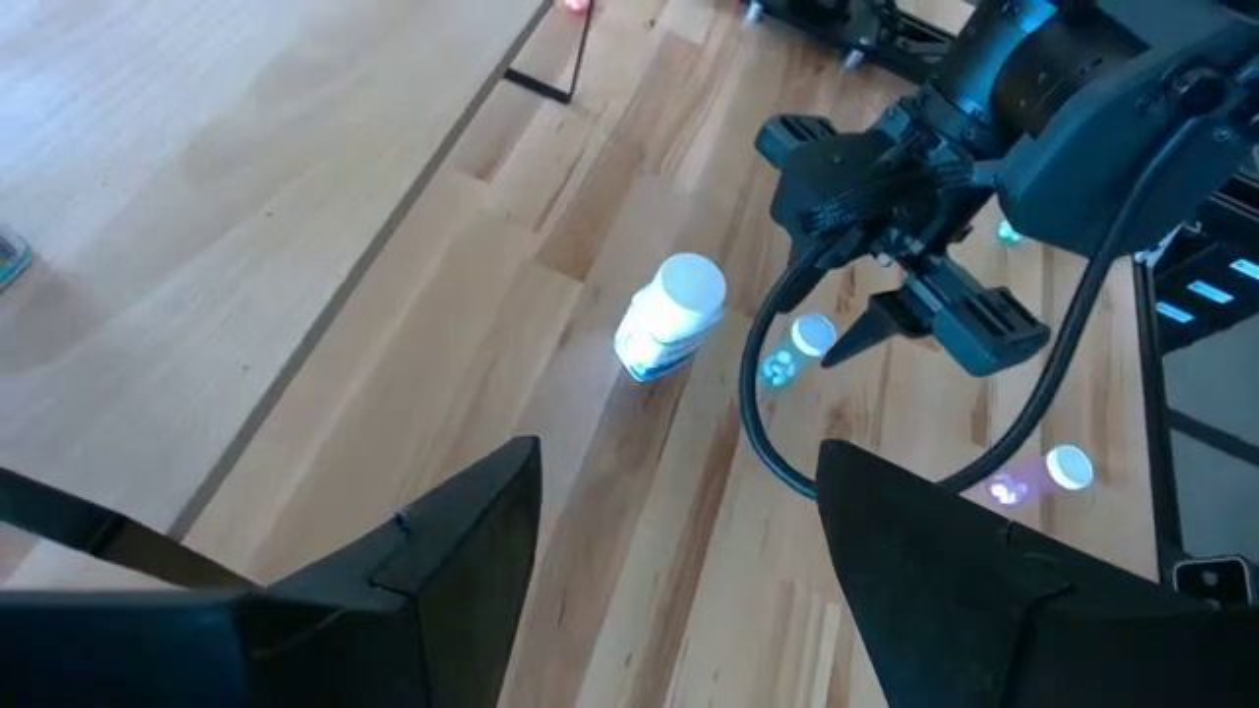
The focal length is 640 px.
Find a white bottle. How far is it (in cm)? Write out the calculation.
Position in the image: (675, 305)
Edge pixels: (637, 291), (702, 343)
Apparent size = sqrt((702 - 637)^2 + (343 - 291)^2) = 83 px
Real size: about 4.8 cm
Depth = focal length * real size / apparent size = 640 * 4.8 / 83 = 37.0 cm
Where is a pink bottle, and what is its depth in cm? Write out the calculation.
Position in the image: (1033, 478)
Edge pixels: (990, 494), (1091, 460)
Apparent size = sqrt((1091 - 990)^2 + (494 - 460)^2) = 107 px
Real size: about 6.5 cm
Depth = focal length * real size / apparent size = 640 * 6.5 / 107 = 38.9 cm
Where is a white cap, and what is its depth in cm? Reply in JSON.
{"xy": [1069, 463], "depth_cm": 38.6}
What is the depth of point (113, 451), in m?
0.190
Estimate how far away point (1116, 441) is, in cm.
48.3
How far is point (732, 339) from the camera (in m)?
0.439
